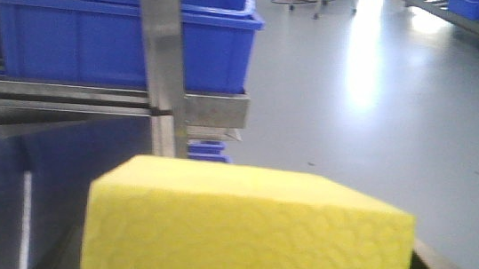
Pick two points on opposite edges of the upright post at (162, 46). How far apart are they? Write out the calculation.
True span ≈ 6.4 cm
Edges: (143, 47), (183, 45)
Apparent span = √((183 - 143)² + (47 - 45)²) = 40 px
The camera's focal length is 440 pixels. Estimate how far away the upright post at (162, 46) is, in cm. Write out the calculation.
Distance from the camera = focal length × true span / apparent span = 440 × 6.4 / 40 = 70.4 cm
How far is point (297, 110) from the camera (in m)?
2.914
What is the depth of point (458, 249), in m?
1.779
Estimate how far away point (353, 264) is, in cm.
8.1
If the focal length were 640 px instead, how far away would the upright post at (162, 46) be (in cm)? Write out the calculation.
Distance from the camera = focal length × true span / apparent span = 640 × 6.4 / 40 = 102.4 cm
